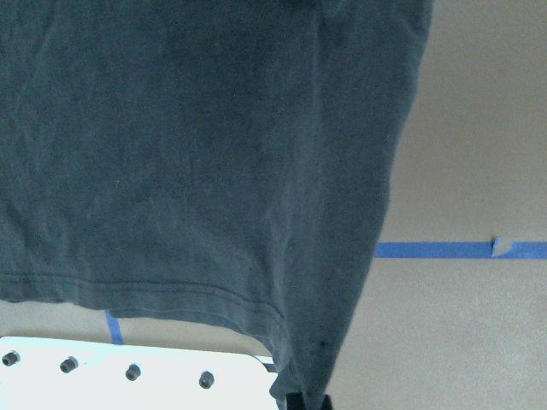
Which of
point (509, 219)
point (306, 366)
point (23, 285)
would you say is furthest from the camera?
point (23, 285)

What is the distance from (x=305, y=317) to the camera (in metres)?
0.167

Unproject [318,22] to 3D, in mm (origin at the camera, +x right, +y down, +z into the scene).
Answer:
(23, -96, 209)

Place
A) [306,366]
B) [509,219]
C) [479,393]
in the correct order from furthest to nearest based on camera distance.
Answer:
1. [479,393]
2. [509,219]
3. [306,366]

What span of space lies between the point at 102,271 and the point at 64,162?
80mm

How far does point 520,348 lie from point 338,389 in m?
0.114

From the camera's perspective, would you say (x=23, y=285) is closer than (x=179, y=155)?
No

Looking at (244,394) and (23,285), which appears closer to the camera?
(244,394)

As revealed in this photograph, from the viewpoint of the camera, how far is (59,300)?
1.004 feet

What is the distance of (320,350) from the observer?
0.160 metres

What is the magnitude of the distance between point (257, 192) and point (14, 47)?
18.6cm

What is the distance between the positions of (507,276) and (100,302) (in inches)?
10.52

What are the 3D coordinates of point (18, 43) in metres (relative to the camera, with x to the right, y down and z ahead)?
(-0.166, -0.104, 0.255)

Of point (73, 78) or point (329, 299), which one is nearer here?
point (329, 299)

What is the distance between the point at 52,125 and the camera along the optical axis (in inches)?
10.46

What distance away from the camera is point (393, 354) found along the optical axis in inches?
9.79

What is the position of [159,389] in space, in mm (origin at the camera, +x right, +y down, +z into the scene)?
(-86, 138, 294)

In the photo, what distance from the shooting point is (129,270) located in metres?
0.277

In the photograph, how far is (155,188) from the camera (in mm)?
259

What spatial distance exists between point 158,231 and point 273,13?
0.504 feet

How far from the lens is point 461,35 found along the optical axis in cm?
19.7

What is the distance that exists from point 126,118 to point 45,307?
0.178 metres

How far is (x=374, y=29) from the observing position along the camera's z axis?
203mm
